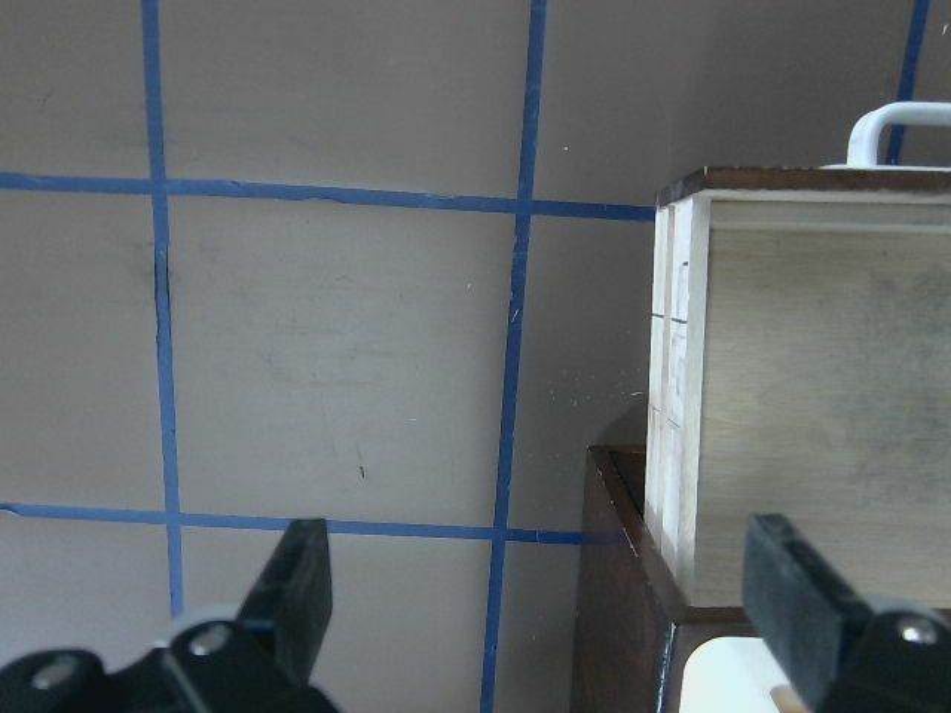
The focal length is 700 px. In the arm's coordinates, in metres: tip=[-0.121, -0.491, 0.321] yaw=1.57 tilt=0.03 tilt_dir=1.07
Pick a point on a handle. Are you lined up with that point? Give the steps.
Handle: at (902, 112)
Spot straight below the gripper: (500, 308)
Offset right in the image ≈ 0.180 m
Offset up in the image ≈ 0.108 m
Image right, in the arm's axes = (cos(yaw), sin(yaw)) = (cos(1.57), sin(1.57)) = (0.001, 1.000)
Image up, in the arm's axes = (-sin(yaw), cos(yaw)) = (-1.000, 0.001)
Move = offset right × image right + offset up × image up = 0.180 × (0.001, 1.000) + 0.108 × (-1.000, 0.001) = (-0.108, 0.180) m
New position = tip + move = (-0.121, -0.491) + (-0.108, 0.180) = (-0.229, -0.311) m
Length of the move = √((-0.108)² + 0.180²) = 0.210 m
Lined up (within 0.02 m)? 0.210 ≥ 0.02, so no
